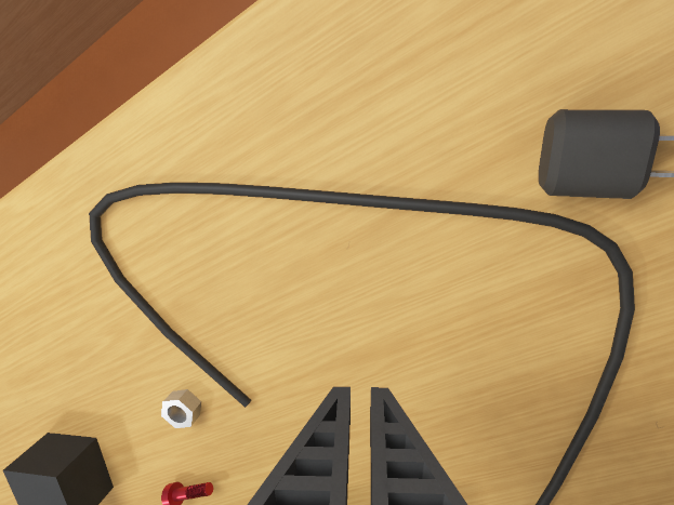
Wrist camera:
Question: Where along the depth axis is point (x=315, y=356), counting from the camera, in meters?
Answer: Maybe 0.232 meters.

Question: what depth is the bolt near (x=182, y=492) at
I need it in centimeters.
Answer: Approximately 27.8 centimeters.

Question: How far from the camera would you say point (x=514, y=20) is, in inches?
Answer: Roughly 6.3 inches from the viewpoint.

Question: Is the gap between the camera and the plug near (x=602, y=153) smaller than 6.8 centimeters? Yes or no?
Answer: No

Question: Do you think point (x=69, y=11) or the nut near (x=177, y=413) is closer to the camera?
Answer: The nearer one is the nut near (x=177, y=413).

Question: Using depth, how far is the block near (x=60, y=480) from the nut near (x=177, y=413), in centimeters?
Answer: Roughly 8.4 centimeters.

